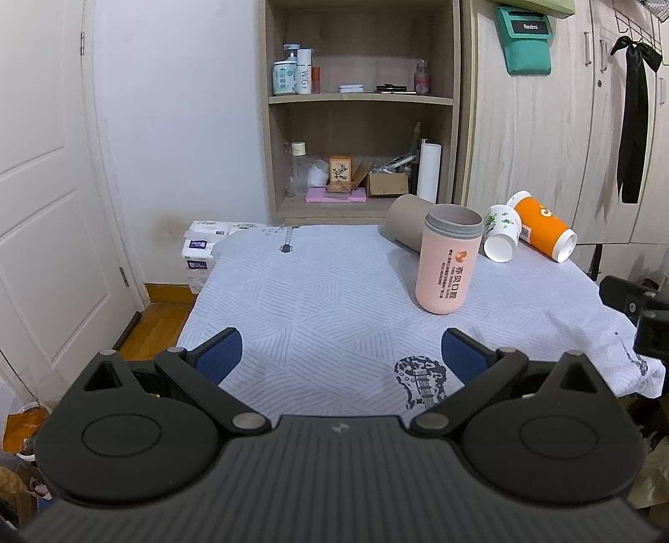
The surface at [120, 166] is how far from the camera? Depth: 1095 mm.
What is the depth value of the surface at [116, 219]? Close to 1165 mm.
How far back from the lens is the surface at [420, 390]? The camera is 252 mm from the surface at [420, 390].
